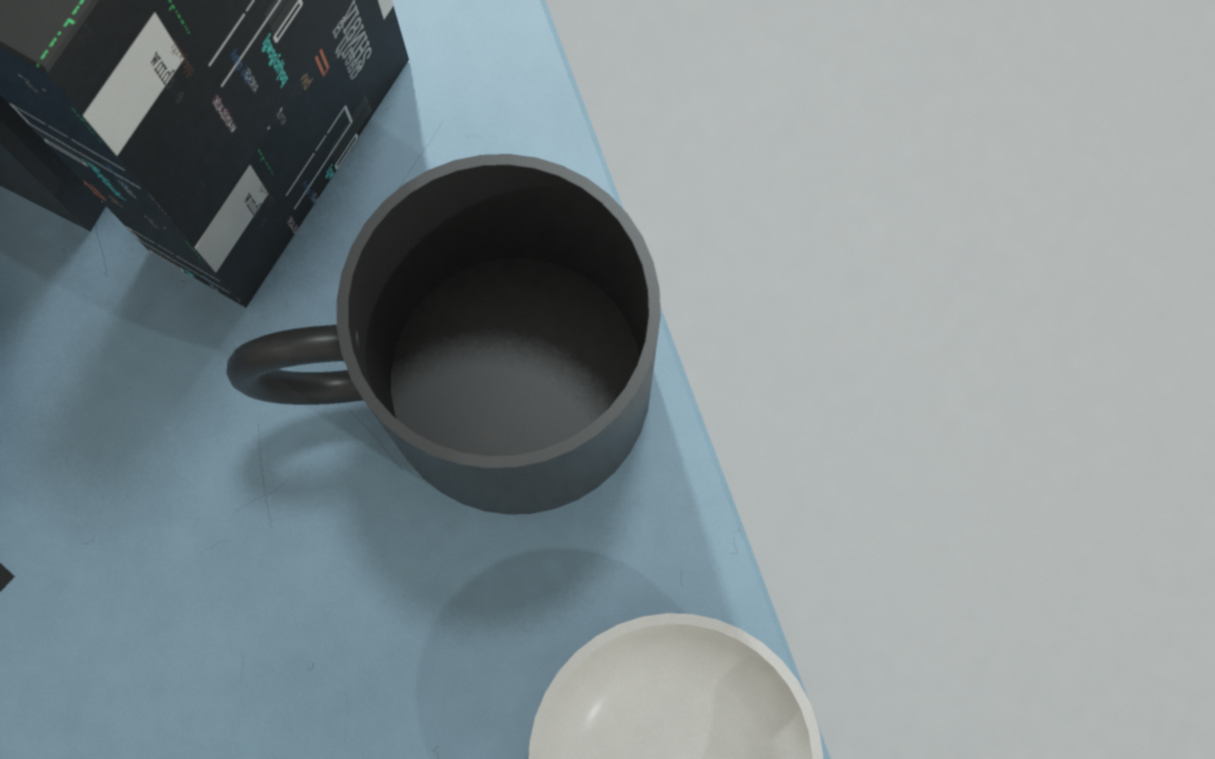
**Depth to the point at 608,653, please. Report lengths in inches.**
18.9 inches.

**How far away from the viewer does the mug at 487,333 sit, in inches?**
20.1 inches.

**please estimate depth for the point at 401,53
Report lengths in inches.**
20.6 inches.

**How far from the camera would you say the point at 1073,620 is, in inches?**
53.0 inches.

